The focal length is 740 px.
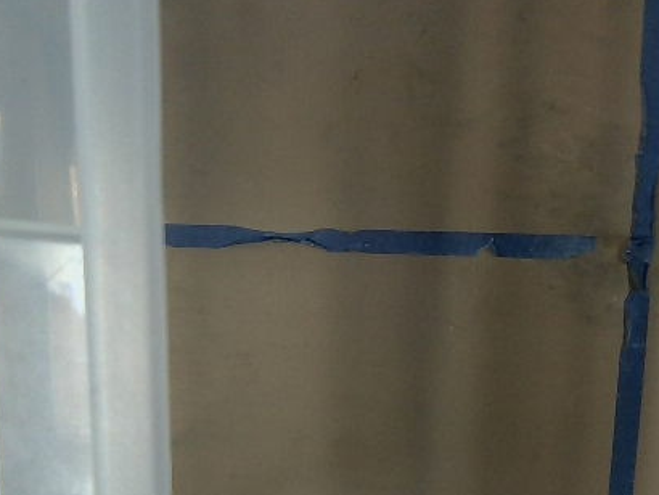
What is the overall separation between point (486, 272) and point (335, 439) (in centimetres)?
10.2

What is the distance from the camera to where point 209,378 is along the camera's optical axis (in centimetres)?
33.8

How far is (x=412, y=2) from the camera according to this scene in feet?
0.949

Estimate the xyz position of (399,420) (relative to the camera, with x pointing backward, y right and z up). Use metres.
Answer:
(-0.322, 0.031, -0.076)

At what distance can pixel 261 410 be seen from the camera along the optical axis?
13.20 inches

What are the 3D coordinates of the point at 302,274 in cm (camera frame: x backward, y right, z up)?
(-31.9, -1.1, -1.1)

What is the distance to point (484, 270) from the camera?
30.2cm

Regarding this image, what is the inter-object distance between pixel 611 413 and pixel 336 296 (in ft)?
0.414

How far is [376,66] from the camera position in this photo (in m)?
0.297

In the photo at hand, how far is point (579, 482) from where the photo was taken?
309mm

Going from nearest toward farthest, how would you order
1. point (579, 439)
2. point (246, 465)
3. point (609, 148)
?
point (609, 148), point (579, 439), point (246, 465)

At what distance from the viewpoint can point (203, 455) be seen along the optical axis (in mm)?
346

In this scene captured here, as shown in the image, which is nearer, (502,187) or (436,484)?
(502,187)

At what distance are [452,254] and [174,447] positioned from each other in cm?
15.7

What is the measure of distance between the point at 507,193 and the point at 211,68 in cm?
13.1

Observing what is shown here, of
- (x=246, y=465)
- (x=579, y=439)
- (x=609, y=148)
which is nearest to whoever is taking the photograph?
(x=609, y=148)

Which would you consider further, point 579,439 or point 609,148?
point 579,439

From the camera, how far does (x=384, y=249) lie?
31.0 centimetres

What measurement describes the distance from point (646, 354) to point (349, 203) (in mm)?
137

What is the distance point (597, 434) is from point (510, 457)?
0.125ft

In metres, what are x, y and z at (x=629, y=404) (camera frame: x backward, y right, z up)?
(-0.298, 0.125, -0.065)

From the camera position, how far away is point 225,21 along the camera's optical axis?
12.07 inches

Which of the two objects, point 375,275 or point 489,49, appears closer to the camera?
point 489,49
